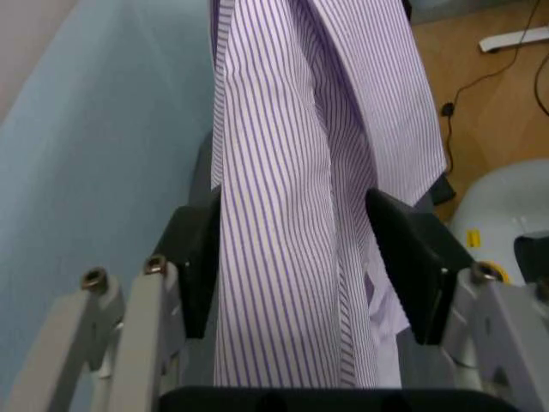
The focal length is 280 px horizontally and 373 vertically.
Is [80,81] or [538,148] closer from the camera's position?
[80,81]

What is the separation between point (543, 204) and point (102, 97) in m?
1.07

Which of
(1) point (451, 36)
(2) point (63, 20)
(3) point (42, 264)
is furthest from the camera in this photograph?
(1) point (451, 36)

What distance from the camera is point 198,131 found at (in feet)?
2.87

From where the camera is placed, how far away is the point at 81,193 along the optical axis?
479mm

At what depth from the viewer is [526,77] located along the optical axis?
3.913ft

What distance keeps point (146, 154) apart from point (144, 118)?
6.3cm

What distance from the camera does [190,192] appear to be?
0.81 metres

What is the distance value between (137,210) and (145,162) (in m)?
0.09

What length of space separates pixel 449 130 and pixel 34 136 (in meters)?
1.38

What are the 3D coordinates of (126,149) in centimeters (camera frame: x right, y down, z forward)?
(-30.8, -9.1, 58.5)

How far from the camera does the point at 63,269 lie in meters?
0.43

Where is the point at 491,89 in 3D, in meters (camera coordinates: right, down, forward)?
(0.979, -0.392, 1.223)

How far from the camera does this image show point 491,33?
1.36 metres

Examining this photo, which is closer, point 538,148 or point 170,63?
point 170,63

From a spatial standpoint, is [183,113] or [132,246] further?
[183,113]

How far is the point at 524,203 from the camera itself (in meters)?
0.73

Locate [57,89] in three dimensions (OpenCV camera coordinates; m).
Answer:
(-0.374, -0.154, 0.479)

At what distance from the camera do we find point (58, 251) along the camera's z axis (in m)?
0.43

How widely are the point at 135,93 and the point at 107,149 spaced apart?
14.0 centimetres

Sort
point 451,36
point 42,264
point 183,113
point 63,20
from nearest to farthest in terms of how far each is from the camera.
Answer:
point 42,264, point 63,20, point 183,113, point 451,36

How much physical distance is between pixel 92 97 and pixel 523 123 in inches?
58.32

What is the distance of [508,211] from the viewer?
0.73 m
